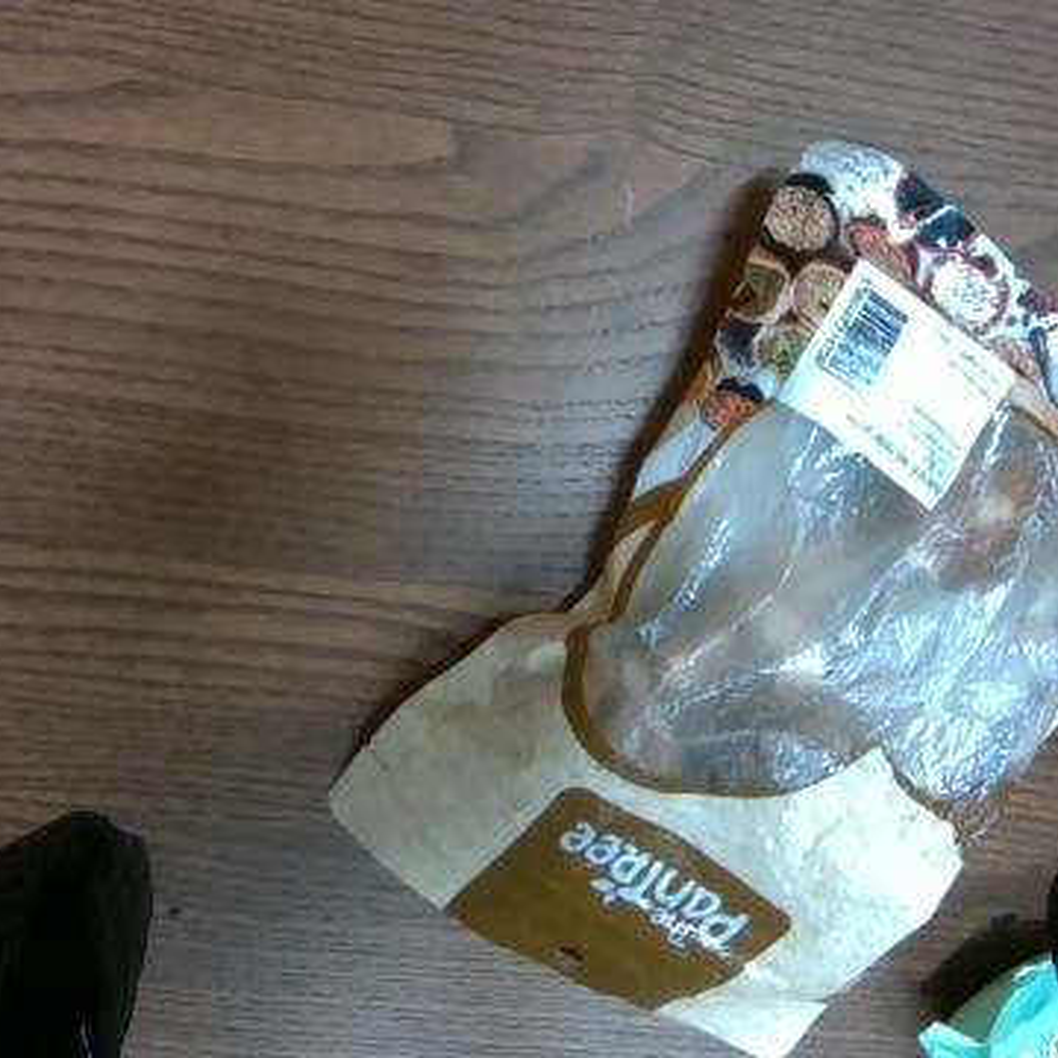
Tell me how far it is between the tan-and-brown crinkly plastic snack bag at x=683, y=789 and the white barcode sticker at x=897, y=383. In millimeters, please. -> It's about 107 mm.
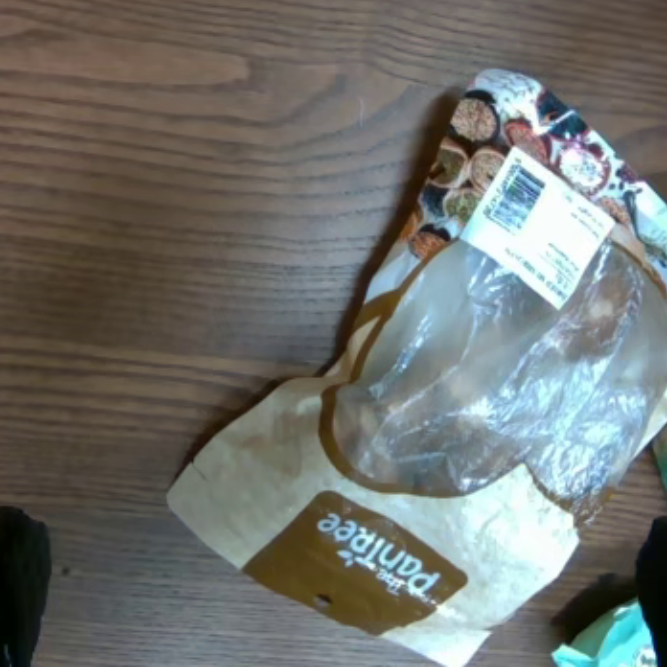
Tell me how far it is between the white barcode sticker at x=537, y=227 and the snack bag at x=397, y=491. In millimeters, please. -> It's about 107 mm.
